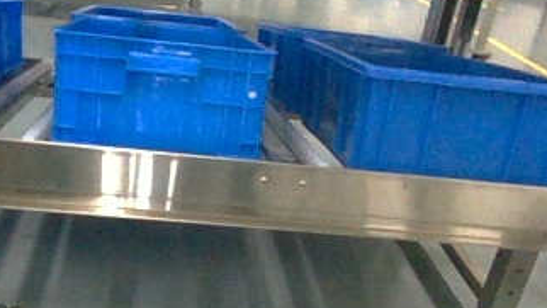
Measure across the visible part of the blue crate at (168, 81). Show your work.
Physical size ≈ 29.6 cm
Endpoints: (56, 71), (266, 91)
Size in pixels = √((266 − 56)² + (91 − 71)²) = 211 px
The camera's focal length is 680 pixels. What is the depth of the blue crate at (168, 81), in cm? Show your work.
Distance = focal length × physical size / size in pixels = 680 × 29.6 / 211 = 95.4 cm
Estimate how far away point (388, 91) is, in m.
0.969
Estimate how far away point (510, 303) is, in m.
1.297
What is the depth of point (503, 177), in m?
1.025
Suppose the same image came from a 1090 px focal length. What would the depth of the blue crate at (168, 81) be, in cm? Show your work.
Distance = focal length × physical size / size in pixels = 1090 × 29.6 / 211 = 152.9 cm
